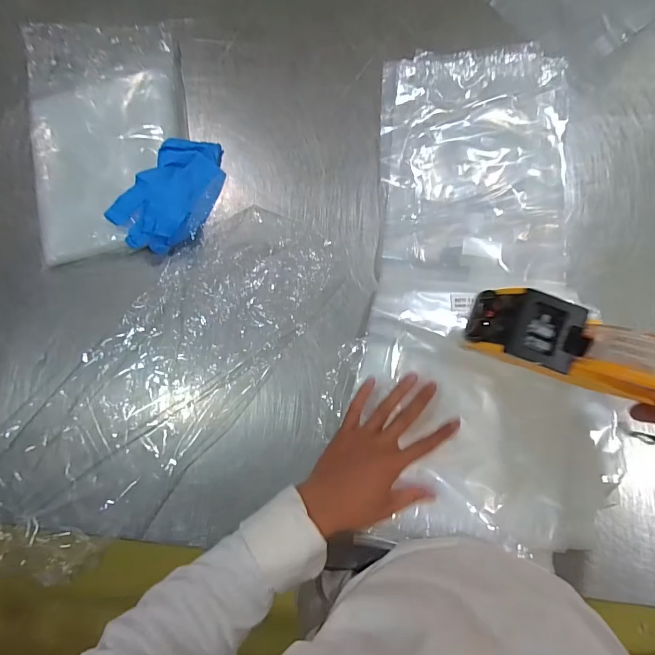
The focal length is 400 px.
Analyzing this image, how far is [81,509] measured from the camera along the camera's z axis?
49.8 cm

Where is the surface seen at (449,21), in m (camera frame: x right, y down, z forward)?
(0.171, -0.430, 0.558)

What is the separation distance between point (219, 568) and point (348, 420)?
17.9 cm

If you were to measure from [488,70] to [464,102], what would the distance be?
52mm

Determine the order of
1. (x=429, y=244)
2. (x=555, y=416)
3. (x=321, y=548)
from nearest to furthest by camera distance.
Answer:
(x=321, y=548)
(x=555, y=416)
(x=429, y=244)

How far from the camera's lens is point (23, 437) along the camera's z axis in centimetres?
52.5

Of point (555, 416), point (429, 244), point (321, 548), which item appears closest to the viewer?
point (321, 548)

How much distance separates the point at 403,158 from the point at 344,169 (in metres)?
0.08

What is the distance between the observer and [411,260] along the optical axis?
0.51 meters

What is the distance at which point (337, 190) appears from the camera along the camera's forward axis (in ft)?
1.79

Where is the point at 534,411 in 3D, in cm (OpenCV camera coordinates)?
(22.7, 9.2, 43.6)

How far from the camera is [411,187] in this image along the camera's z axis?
1.719ft

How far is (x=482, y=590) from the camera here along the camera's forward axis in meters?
0.34

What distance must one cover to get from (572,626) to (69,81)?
818mm

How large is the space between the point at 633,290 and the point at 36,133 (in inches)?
32.19

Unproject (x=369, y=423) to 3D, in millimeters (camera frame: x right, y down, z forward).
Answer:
(45, 103, 422)

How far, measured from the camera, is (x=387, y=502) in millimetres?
396

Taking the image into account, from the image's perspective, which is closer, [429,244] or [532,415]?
[532,415]

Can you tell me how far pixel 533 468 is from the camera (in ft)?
1.42

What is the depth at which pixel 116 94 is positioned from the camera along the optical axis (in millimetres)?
551

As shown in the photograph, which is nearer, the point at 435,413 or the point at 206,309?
the point at 435,413

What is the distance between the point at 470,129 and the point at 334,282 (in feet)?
0.89
